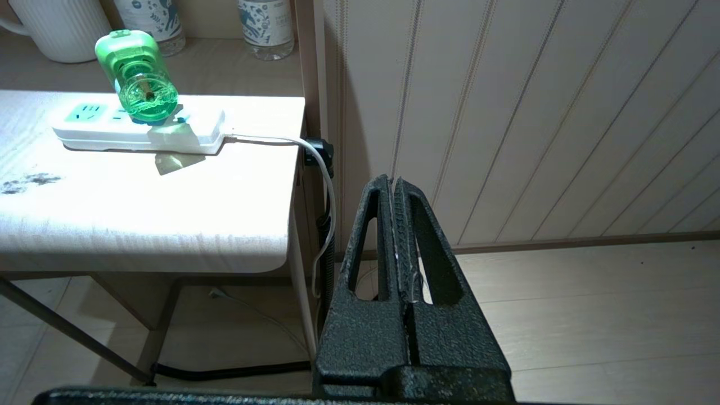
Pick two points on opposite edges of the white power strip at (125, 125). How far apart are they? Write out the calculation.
Real size ≈ 16.4 cm
Edge pixels: (51, 123), (220, 128)
Size in the image = √((220 - 51)² + (128 - 123)²) = 169 px
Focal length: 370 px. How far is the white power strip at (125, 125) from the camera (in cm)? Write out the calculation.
Depth = focal length · real size / size in the image = 370 · 16.4 / 169 = 35.9 cm
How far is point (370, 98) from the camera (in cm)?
75.3
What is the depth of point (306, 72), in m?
0.424
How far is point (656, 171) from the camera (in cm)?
101.3
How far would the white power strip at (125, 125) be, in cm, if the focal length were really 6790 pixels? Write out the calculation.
Depth = focal length · real size / size in the image = 6790 · 16.4 / 169 = 658.9 cm
